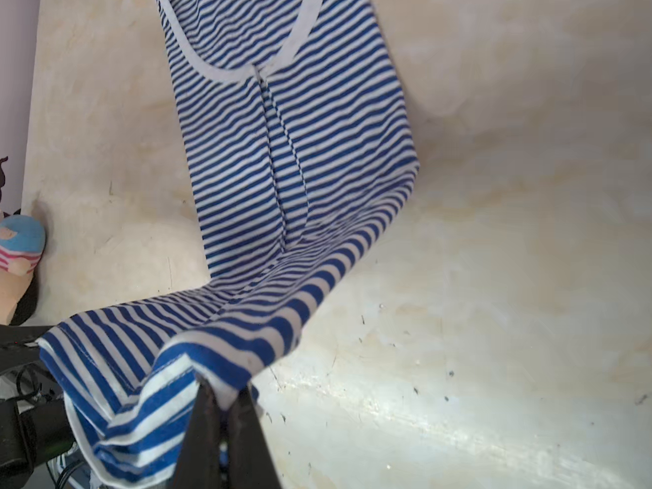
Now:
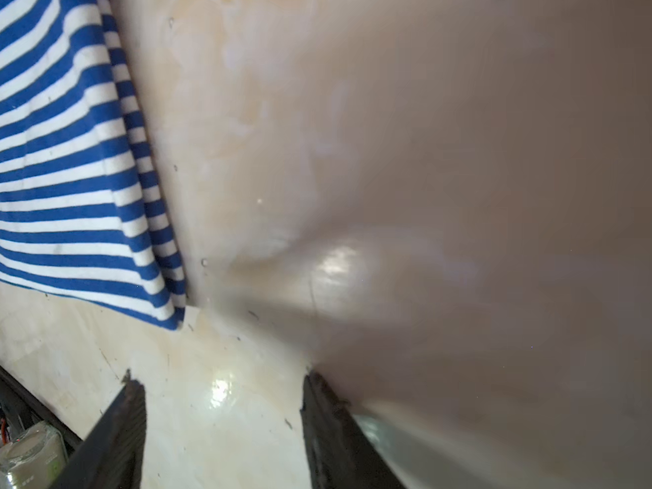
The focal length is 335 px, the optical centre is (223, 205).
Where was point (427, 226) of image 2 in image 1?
[492, 301]
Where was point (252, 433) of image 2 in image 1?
[389, 401]
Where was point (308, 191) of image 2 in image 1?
[446, 283]
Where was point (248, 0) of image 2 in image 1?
[433, 216]
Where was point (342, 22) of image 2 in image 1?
[468, 234]
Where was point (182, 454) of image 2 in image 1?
[321, 429]
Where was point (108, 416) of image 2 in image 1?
on the gripper
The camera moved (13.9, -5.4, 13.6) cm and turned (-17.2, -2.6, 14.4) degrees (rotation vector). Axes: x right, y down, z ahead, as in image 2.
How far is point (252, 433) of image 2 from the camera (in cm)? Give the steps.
Match in image 1: (389, 401)
Lens distortion: small, but non-square pixels can throw off triangulation
Estimated depth ≈ 11.8 cm
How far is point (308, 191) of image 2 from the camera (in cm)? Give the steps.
Match in image 1: (446, 283)
Lens distortion: small
With the camera's turn undone = (446, 283) rotated by (17.2, 2.6, -14.4) degrees = (469, 121)
Disparity in x = 469 - 308 = 161 px
Pixels from centre = 469 - 223 = 246 px
Depth = (focal length × move right - pixels from centre × move ahead) / disparity = (335 × 13.9 - 246 × 13.6) / 161 = (4656.5 - 3345.6) / 161 = 1310.9 / 161 = 8.1 cm
